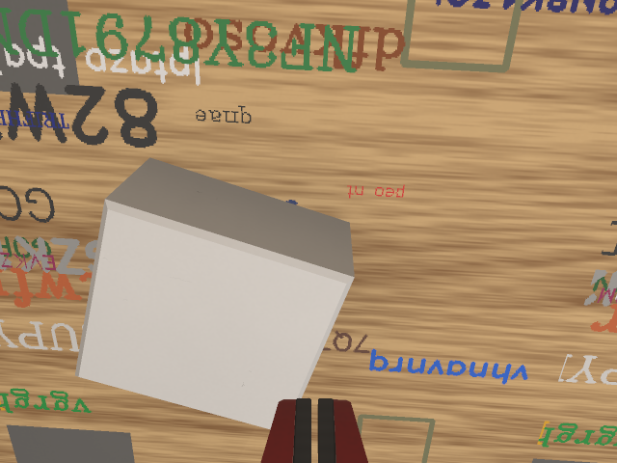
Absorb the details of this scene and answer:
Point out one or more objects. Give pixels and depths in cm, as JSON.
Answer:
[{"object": "block", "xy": [211, 293], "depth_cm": 9.7}]

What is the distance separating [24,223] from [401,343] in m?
0.100

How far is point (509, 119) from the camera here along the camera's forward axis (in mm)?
108

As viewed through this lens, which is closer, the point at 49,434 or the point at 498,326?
the point at 498,326

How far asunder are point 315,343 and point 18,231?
80 mm

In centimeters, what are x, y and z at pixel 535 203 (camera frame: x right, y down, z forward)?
(5.2, -0.7, 11.6)

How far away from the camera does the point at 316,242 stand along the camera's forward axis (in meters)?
0.103

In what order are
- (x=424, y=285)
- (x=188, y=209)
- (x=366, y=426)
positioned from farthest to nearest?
1. (x=366, y=426)
2. (x=424, y=285)
3. (x=188, y=209)

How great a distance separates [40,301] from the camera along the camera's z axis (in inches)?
5.24

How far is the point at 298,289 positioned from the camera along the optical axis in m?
0.096

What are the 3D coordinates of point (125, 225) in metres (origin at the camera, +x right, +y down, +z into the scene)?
(-0.033, -0.001, 0.091)

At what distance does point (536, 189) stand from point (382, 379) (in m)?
0.065

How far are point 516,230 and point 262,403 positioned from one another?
7.1 cm

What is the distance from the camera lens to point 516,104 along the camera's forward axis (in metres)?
0.107

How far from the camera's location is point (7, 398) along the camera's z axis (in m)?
0.148

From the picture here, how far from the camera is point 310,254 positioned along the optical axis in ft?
0.321

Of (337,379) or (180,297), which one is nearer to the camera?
(180,297)

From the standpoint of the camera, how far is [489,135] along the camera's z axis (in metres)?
0.110
